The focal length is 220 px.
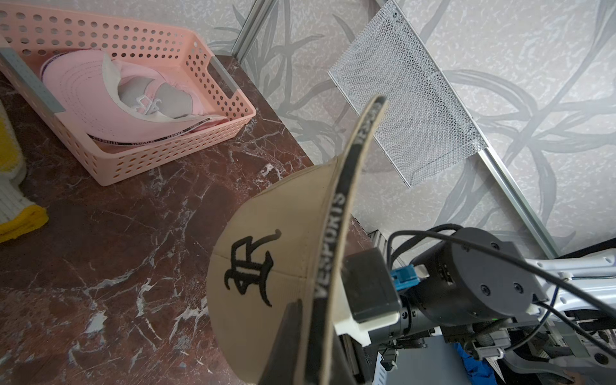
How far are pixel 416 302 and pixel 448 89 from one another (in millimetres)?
500

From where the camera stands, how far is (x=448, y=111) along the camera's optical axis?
52.2 cm

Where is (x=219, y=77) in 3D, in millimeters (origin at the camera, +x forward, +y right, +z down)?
(528, -212, -260)

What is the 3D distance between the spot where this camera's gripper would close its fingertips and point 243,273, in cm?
4.7

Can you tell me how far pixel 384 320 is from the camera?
109mm

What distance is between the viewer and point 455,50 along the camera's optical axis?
500 mm

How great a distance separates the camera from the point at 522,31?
0.446 meters

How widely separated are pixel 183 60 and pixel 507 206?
0.872 metres

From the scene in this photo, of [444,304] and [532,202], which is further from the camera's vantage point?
[532,202]

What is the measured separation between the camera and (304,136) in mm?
743

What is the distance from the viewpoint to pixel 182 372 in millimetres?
267

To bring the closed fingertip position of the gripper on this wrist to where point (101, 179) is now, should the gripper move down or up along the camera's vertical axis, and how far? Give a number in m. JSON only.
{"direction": "up", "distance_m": 0.065}

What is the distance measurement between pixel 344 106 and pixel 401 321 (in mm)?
577

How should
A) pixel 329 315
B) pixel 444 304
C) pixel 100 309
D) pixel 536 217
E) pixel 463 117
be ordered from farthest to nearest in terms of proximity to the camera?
pixel 536 217, pixel 463 117, pixel 100 309, pixel 444 304, pixel 329 315

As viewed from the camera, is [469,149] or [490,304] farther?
[469,149]

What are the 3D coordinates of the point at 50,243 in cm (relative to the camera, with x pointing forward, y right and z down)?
(24.3, -28.8, 5.5)

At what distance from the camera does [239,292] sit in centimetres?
12.6

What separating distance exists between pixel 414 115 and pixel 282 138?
0.365 m

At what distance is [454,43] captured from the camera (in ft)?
1.629

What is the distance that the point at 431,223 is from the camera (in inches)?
26.86

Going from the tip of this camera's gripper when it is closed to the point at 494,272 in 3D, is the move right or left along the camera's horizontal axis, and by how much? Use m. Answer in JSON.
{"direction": "right", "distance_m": 0.131}

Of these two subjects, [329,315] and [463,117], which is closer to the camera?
[329,315]

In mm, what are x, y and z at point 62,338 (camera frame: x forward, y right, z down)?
(219, -248, 140)

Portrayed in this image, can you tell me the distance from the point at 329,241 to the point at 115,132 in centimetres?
34.7

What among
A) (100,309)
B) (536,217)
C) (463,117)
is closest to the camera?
(100,309)

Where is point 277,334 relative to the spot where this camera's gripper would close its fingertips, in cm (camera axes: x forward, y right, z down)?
(-2.2, -1.0, -0.5)

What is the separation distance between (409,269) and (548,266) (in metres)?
0.188
